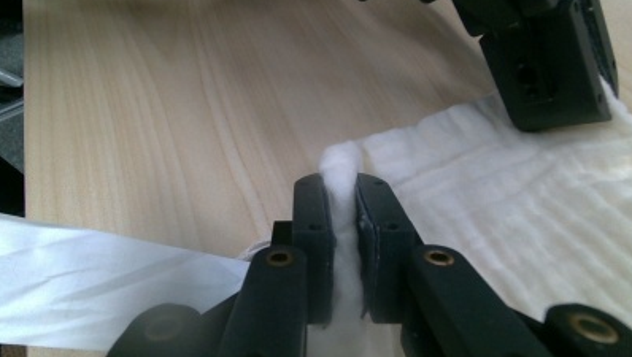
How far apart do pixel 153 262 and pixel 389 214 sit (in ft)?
0.217

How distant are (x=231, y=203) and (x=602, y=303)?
0.109 meters

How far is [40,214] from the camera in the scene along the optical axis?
0.430ft

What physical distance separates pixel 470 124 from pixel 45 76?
19.6cm

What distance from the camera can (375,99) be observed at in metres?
0.138

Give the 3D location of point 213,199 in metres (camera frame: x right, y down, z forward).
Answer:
(-0.038, 0.008, 0.126)

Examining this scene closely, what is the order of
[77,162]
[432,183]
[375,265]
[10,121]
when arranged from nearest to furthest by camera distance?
[375,265] → [432,183] → [77,162] → [10,121]

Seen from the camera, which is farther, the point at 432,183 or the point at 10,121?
the point at 10,121

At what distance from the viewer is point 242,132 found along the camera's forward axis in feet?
0.452

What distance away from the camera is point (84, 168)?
139 millimetres

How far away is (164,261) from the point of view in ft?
0.316

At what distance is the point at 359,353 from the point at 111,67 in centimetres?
16.7

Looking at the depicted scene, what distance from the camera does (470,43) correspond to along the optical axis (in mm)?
145

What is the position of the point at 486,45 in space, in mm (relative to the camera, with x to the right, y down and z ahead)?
(51, -40, 105)

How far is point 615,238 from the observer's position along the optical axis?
0.340ft

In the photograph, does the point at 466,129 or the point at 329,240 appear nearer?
the point at 329,240

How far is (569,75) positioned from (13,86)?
1.495 m

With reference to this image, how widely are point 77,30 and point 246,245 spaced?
0.158 m

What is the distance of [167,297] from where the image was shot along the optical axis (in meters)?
0.090

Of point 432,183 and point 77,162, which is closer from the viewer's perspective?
point 432,183

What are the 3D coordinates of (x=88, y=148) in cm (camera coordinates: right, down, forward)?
(-9.7, -1.3, 14.3)

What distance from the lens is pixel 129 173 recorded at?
13.5cm

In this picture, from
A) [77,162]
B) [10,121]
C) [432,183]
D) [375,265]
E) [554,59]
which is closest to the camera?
[375,265]
